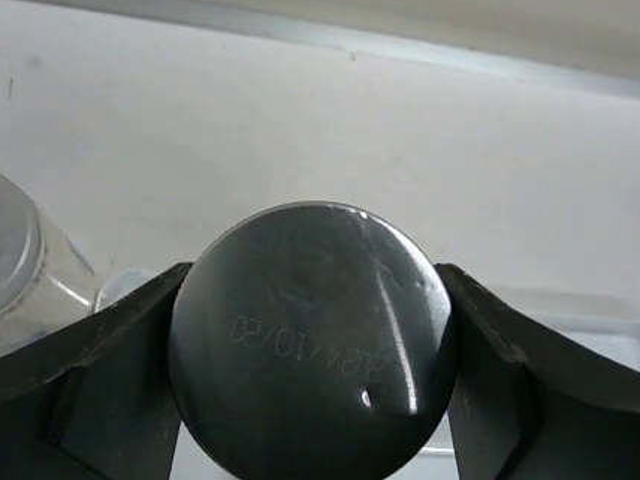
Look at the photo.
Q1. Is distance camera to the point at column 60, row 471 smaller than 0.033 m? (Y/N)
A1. N

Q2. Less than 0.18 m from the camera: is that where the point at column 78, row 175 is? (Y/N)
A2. N

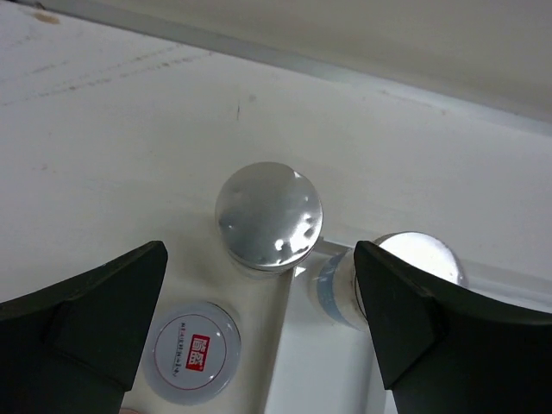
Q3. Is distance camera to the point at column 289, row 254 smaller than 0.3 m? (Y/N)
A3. Y

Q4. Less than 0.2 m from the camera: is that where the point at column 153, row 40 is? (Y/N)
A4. N

